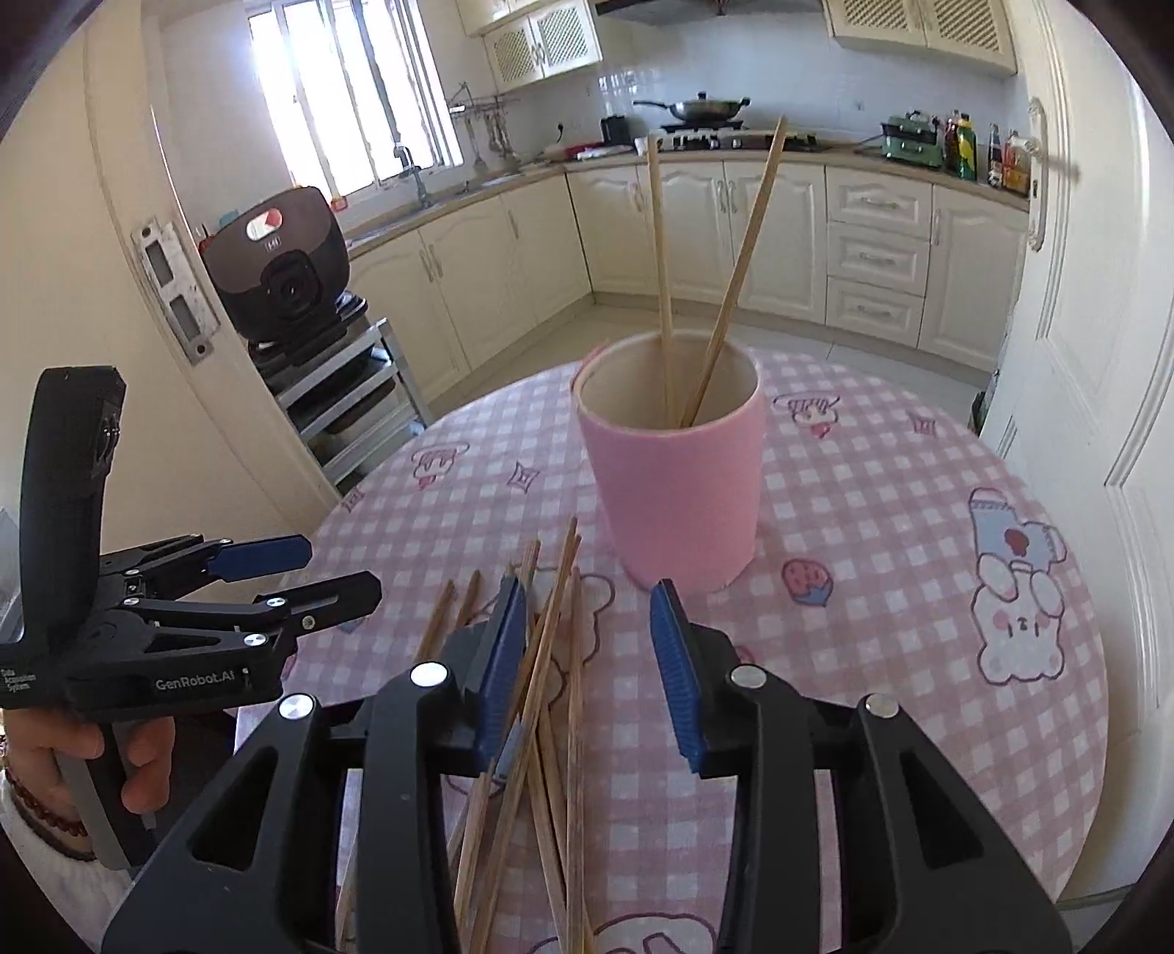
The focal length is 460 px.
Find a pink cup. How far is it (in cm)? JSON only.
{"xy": [676, 478], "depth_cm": 16.5}
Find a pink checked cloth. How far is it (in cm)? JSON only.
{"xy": [916, 514], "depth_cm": 21.8}
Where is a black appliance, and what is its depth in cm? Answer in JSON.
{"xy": [287, 271], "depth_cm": 62.0}
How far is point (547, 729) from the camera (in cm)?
18.4
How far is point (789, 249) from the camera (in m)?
1.459
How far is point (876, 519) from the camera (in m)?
0.225
